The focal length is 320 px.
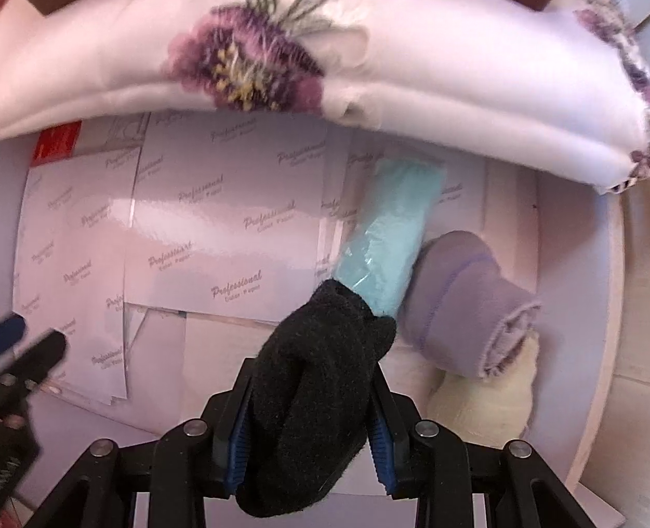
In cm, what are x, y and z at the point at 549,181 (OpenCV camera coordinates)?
(24.2, -9.1, 26.9)

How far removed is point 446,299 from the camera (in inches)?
8.55

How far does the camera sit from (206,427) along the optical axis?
0.232 ft

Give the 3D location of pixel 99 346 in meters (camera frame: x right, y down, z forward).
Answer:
(-0.239, 0.086, 0.264)

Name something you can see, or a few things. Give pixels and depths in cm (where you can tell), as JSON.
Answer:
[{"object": "shelf", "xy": [66, 435]}, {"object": "rolled towel", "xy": [467, 299], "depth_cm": 20.0}, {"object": "paper packs", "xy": [217, 231]}, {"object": "folded quilt", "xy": [415, 76], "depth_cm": 9.0}, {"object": "bagged cloth", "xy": [389, 237], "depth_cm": 24.1}, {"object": "black sock", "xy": [316, 403], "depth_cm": 8.0}]

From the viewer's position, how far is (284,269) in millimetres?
265

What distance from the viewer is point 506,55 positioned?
0.08 meters

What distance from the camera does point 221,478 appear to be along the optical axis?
0.06 m

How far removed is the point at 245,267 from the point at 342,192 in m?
0.11

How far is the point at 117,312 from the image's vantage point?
26.7 centimetres

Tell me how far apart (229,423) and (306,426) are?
0.83 inches

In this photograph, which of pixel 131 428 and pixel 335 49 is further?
pixel 131 428

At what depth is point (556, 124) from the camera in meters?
0.09

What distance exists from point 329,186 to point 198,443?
237mm

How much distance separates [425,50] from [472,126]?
3.5 cm

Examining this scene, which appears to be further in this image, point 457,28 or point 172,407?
point 172,407

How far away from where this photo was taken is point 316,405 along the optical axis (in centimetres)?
8.0

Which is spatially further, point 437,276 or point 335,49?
point 437,276
